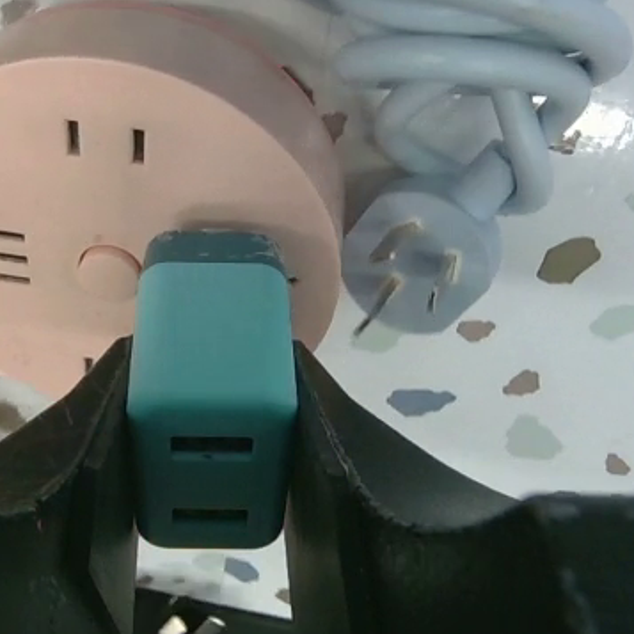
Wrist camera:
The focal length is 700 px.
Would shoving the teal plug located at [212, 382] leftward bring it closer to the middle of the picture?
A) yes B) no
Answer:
B
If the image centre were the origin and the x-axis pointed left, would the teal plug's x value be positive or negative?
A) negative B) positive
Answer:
B
